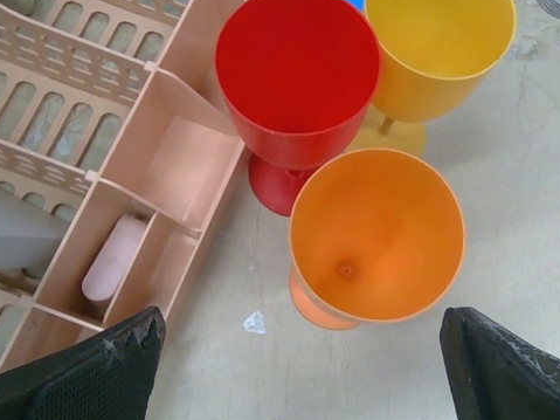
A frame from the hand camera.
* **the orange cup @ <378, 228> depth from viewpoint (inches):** 12.1
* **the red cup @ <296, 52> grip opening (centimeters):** 8.3
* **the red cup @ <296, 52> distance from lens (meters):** 0.276
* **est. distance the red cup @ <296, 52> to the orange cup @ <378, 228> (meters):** 0.112
